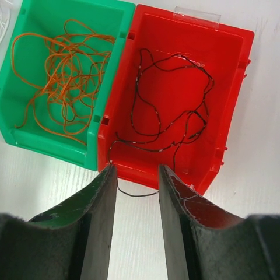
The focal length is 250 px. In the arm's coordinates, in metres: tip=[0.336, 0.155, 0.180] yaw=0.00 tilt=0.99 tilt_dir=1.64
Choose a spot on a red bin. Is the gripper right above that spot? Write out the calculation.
Red bin: pixel (237, 87)
Where the gripper would land: (150, 167)
Offset right in the image ≈ 0.086 m
Offset up in the image ≈ 0.077 m
Image right, in the arm's axes = (cos(yaw), sin(yaw)) = (cos(0.00), sin(0.00)) = (1.000, 0.000)
Image up, in the arm's axes = (-sin(yaw), cos(yaw)) = (0.000, 1.000)
Move = offset right · image right + offset up · image up = 0.086 · (1.000, 0.000) + 0.077 · (0.000, 1.000) = (0.086, 0.077) m
New position = tip + move = (0.336, 0.155) + (0.086, 0.077) = (0.422, 0.232) m
Distance to move = √(0.086² + 0.077²) = 0.115 m
Lined up (within 0.02 m)? 0.115 ≥ 0.02, so no
